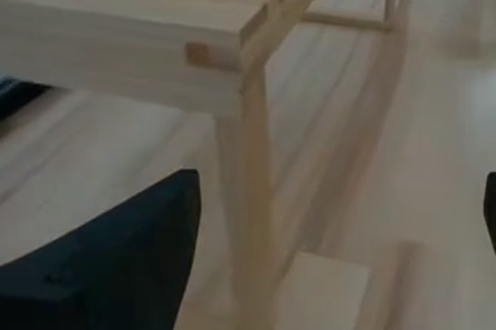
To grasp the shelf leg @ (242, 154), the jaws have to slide left.
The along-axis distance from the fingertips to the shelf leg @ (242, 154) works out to 3.4 cm.
